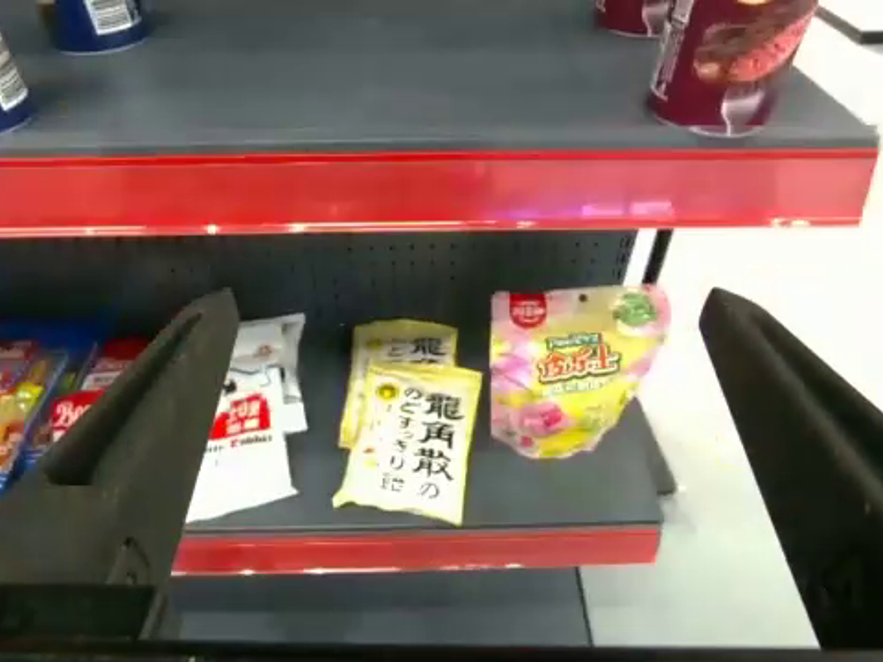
Prompt: Seen from in front of a backlit sign showing this photo, does the red can at (729,37) appear to the right or left of the blue can at (80,34)?
Response: right

Prompt: Would tapping the red can at (729,37) from the left move it closer to the middle of the image?
Response: no

Prompt: Would the blue can at (80,34) survive a crop that discards the left half of the image?
Response: no

